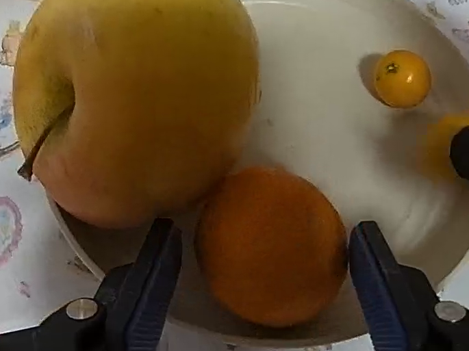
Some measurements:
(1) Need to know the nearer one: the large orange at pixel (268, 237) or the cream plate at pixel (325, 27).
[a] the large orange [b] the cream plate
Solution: a
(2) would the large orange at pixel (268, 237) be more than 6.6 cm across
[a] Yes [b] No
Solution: b
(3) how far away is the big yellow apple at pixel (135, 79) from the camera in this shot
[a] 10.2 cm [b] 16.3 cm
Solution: a
